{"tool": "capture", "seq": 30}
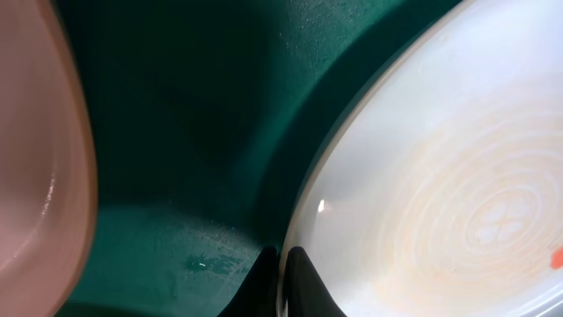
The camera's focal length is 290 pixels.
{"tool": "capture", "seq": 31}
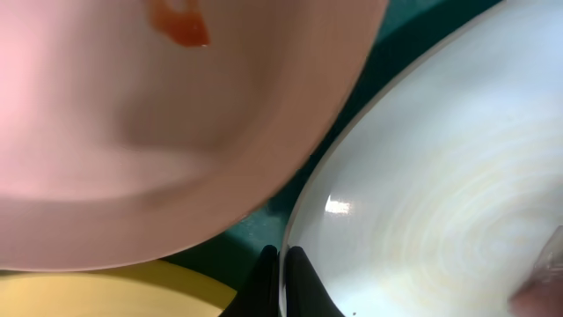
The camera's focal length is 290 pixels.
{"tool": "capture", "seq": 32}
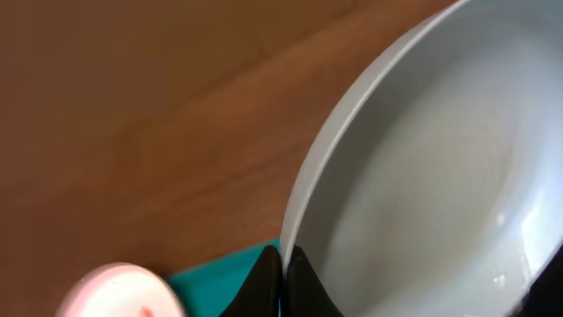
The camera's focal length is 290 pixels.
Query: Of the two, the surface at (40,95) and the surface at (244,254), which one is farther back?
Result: surface at (40,95)
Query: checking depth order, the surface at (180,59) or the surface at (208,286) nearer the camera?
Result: surface at (208,286)
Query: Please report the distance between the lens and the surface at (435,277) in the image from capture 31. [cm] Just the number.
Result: 12.1
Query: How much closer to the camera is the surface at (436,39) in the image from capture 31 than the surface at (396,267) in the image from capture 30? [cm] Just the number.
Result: 3.3
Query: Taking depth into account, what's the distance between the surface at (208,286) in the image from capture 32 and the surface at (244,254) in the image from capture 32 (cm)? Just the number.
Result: 5.6
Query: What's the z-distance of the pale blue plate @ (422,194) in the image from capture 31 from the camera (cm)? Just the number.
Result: 10.2
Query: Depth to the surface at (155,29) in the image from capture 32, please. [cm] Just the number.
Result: 34.5
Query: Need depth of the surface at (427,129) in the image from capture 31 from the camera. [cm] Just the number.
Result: 9.1
